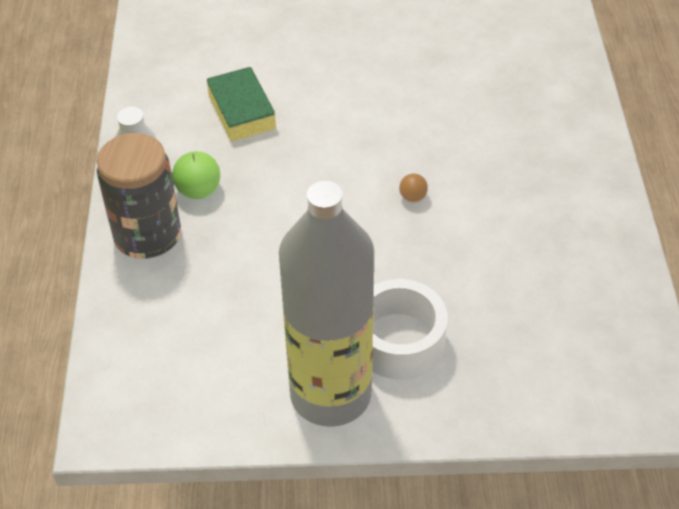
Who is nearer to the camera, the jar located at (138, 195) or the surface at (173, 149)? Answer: It's the jar located at (138, 195).
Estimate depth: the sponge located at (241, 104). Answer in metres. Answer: 1.45 metres.
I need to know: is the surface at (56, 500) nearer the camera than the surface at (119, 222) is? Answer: no
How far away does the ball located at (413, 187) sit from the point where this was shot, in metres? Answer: About 1.36 metres.
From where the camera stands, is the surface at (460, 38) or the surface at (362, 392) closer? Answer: The surface at (362, 392) is nearer the lens.
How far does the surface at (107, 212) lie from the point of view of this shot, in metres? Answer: Its depth is about 1.29 metres.
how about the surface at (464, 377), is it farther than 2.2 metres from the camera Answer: no
